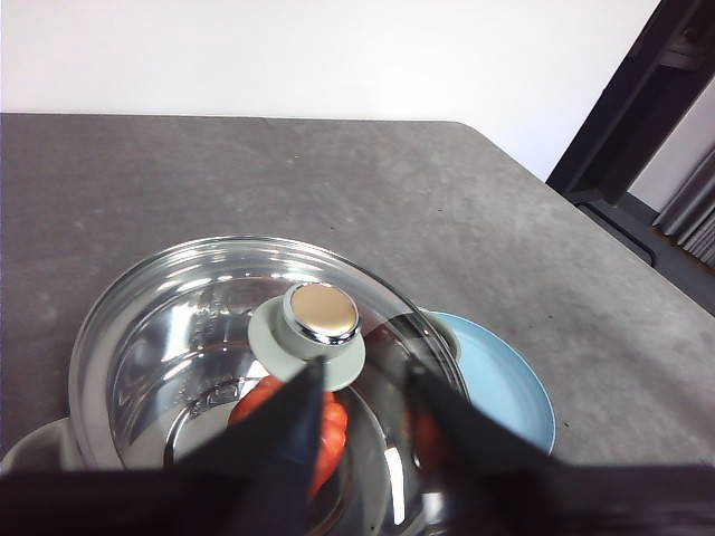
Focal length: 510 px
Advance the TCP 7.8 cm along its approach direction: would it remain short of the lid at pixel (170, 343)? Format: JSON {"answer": true}
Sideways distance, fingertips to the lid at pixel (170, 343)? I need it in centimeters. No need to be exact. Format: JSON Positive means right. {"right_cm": -13}
